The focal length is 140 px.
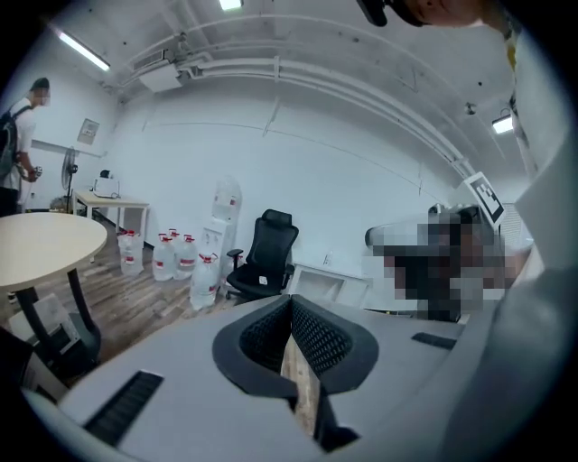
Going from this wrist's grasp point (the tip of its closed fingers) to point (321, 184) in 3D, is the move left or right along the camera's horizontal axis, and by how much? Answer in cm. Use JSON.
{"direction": "right", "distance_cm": 44.8}

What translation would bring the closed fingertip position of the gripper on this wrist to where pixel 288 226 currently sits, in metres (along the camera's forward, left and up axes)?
(1.510, 0.007, 0.063)

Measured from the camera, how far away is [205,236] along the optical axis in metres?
1.514

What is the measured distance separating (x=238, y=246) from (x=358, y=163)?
208.6 centimetres

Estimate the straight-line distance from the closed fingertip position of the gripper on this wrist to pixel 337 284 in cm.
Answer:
195.3

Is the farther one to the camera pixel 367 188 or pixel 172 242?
pixel 367 188

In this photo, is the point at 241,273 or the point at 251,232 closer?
the point at 241,273

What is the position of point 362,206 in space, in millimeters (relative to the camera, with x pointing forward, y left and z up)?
(1765, -1041, 291)

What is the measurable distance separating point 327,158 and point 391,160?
1097 mm

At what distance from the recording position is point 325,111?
1.763 m

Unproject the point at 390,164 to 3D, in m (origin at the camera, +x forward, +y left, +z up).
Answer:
(1.742, -1.610, 0.983)

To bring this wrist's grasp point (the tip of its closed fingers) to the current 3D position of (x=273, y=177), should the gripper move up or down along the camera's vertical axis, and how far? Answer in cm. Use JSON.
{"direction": "up", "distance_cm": 73.4}

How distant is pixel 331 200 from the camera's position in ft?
5.837

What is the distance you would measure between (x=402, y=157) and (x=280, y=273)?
263.6 cm

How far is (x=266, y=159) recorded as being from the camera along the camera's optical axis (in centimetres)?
179.4

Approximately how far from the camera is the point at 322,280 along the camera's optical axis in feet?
5.871

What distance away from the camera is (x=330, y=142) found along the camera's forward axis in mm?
1770

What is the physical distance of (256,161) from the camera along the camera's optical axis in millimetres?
1797

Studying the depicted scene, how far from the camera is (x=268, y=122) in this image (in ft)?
5.814

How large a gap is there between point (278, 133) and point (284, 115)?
367mm

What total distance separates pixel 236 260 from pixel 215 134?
6.494ft

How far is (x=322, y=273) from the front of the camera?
1.147m

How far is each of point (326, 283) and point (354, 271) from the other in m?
0.664

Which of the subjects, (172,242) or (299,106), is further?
(299,106)

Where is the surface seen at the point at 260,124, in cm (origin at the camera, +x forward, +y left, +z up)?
(178.2, 42.8, 158.5)
